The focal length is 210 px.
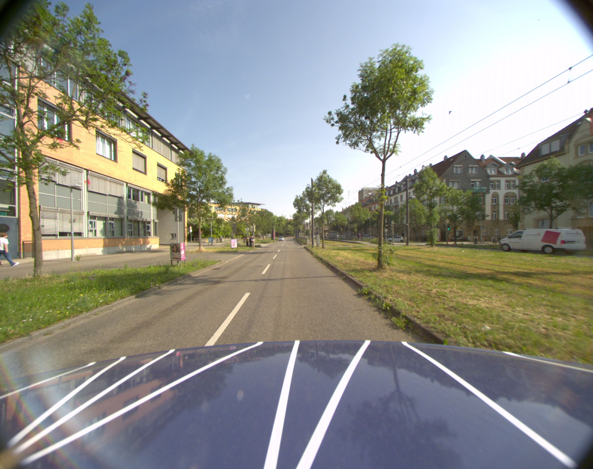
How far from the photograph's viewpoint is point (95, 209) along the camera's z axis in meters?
16.4

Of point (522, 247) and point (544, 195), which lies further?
point (544, 195)

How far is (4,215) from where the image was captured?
11288mm

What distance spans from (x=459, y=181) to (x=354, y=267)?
53.3 meters

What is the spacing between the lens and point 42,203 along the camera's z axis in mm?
12906

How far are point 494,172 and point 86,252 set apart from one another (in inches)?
2799

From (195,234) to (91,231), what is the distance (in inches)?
1285

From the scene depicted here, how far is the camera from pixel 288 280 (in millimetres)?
7822

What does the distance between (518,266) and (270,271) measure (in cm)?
1172

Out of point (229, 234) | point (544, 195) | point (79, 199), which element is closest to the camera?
point (79, 199)

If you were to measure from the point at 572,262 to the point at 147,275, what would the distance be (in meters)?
20.0

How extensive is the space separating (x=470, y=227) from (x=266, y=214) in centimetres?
5311

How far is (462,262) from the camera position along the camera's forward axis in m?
11.4

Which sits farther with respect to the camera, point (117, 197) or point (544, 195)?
point (544, 195)

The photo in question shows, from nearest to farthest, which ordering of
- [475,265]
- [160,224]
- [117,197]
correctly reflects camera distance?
1. [475,265]
2. [117,197]
3. [160,224]

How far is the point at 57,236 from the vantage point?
13.6m

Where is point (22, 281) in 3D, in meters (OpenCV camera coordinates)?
(-9.28, 1.49, 7.03)

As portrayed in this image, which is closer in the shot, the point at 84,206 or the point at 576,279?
the point at 576,279

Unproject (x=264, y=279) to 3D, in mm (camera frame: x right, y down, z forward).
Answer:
(-1293, 1672, 8088)

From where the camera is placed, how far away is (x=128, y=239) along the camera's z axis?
19424mm

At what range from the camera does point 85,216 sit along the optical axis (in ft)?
50.9

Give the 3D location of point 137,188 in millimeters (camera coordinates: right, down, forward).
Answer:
(-15896, -4785, 20615)

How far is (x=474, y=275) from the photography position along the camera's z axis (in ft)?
26.1
